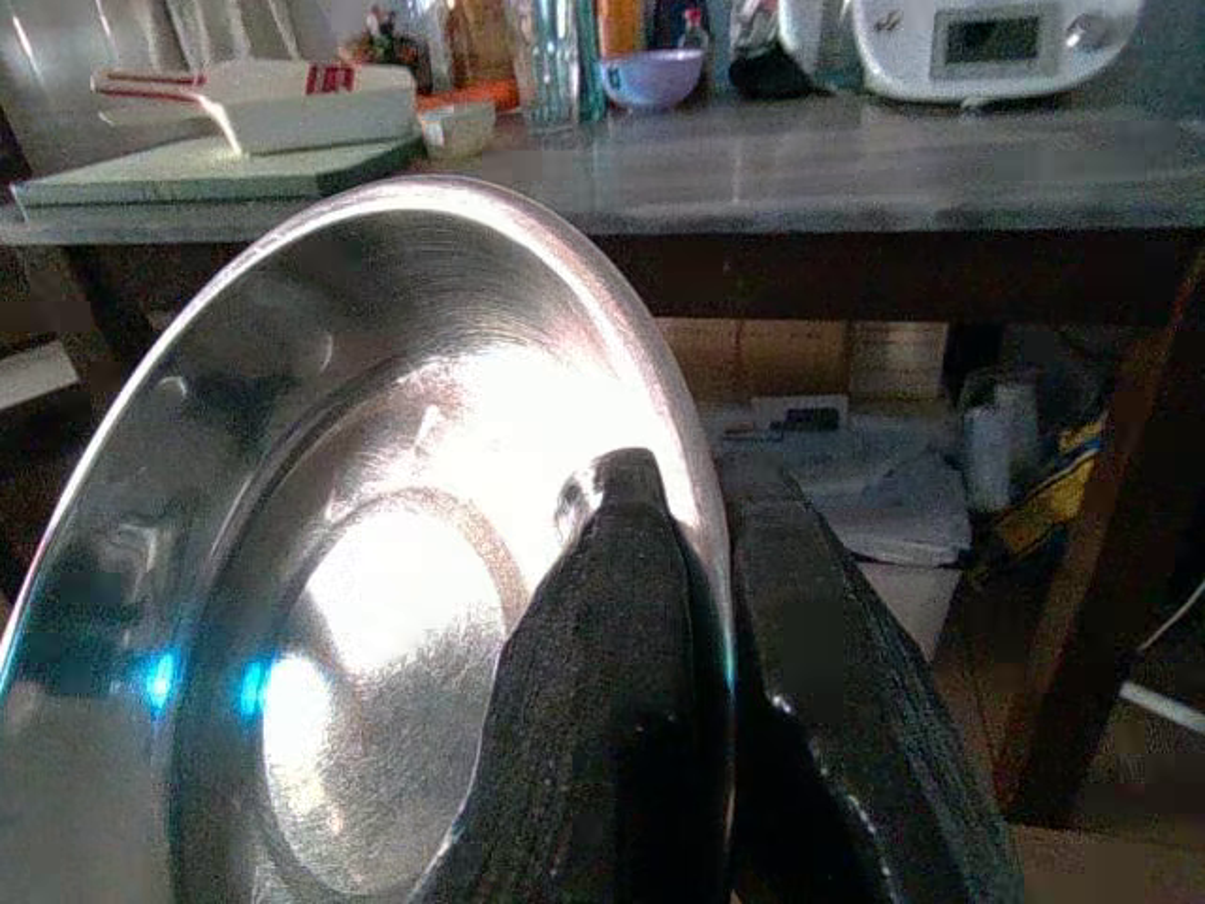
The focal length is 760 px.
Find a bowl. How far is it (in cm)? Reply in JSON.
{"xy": [654, 80], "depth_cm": 93.9}
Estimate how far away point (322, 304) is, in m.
0.15
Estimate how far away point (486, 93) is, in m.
1.05
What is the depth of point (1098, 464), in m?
0.64
